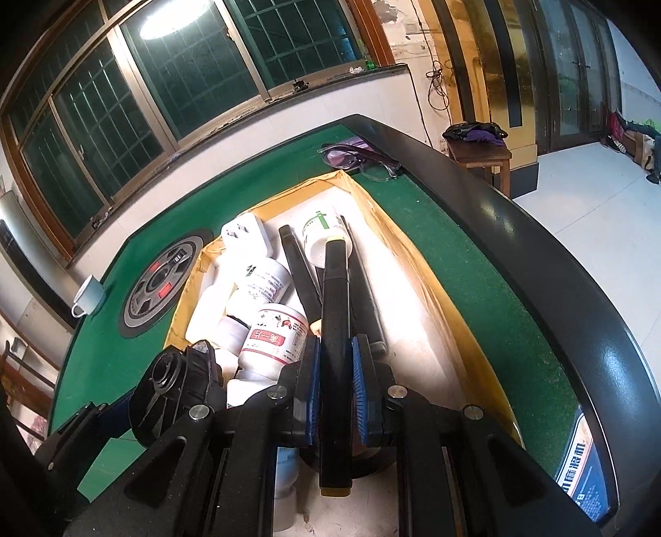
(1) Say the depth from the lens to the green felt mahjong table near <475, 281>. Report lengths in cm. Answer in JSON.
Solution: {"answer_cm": 16.0}
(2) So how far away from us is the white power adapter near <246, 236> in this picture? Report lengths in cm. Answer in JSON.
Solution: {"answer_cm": 23.7}
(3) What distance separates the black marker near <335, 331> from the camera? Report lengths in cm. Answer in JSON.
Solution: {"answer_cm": 12.4}
